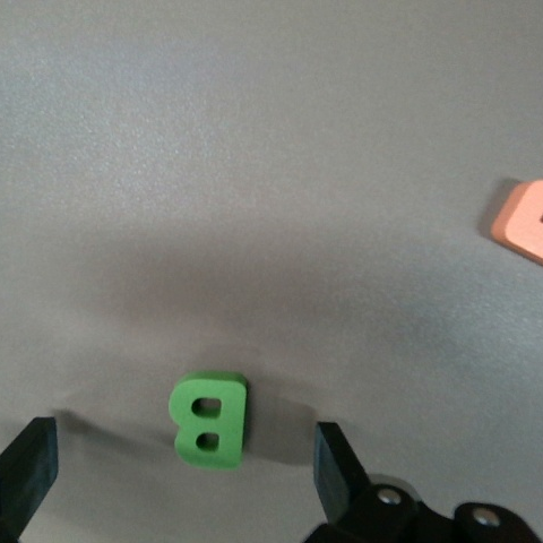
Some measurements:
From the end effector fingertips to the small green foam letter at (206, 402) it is 3 cm.
